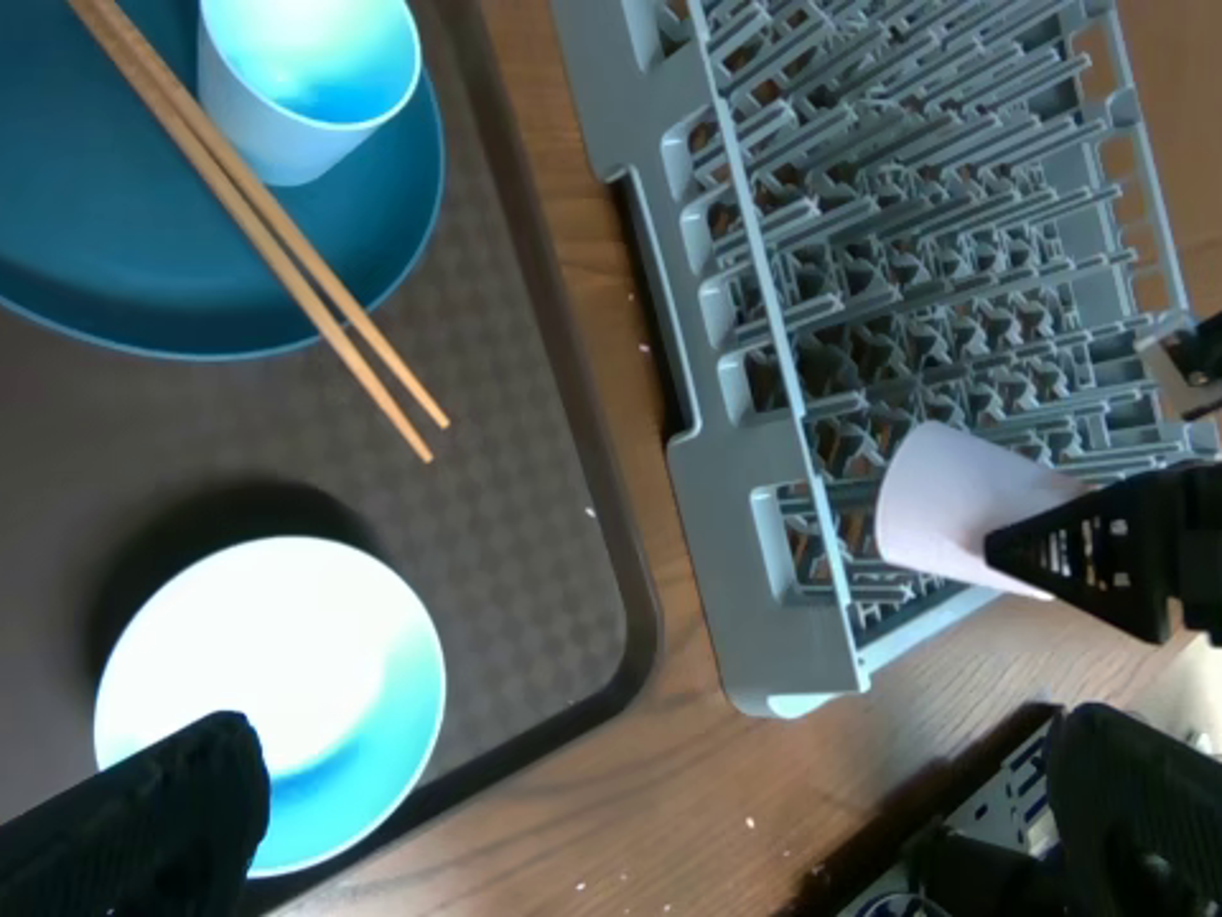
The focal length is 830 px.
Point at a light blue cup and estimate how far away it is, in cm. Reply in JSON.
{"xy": [306, 62], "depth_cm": 34.4}
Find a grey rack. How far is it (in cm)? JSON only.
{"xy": [917, 271], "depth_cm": 60.2}
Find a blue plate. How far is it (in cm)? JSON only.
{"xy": [1, 141], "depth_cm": 30.6}
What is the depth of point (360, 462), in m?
0.37
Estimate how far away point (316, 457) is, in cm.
36.2
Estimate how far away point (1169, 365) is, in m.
0.33
